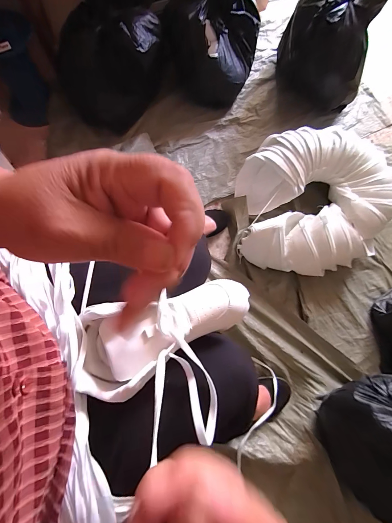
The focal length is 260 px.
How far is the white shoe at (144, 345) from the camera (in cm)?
32.9
